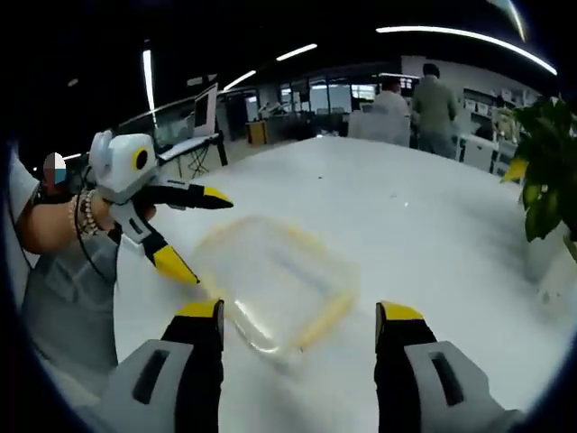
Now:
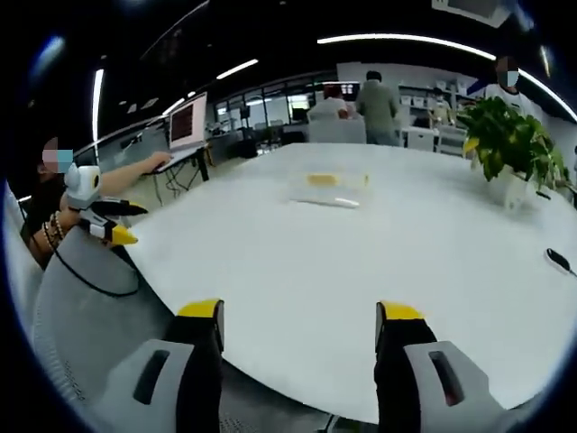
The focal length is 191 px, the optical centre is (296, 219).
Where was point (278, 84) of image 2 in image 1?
[342, 71]
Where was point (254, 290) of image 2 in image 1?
[149, 294]
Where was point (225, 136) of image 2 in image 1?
[284, 117]
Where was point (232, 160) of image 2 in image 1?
[284, 141]
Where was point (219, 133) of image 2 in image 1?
[280, 112]
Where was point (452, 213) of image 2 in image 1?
[435, 289]
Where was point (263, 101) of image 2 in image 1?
[327, 86]
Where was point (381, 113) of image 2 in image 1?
[438, 114]
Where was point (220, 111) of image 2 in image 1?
[283, 91]
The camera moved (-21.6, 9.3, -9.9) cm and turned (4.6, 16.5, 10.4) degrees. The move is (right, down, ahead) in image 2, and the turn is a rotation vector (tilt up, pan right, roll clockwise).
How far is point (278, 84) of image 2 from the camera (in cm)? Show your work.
Match in image 1: (342, 71)
Lens distortion: too large to triangulate
Depth by eye ≈ 479.1 cm
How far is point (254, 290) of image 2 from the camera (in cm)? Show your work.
Match in image 1: (149, 294)
Lens distortion: too large to triangulate
Depth by eye ≈ 24.2 cm
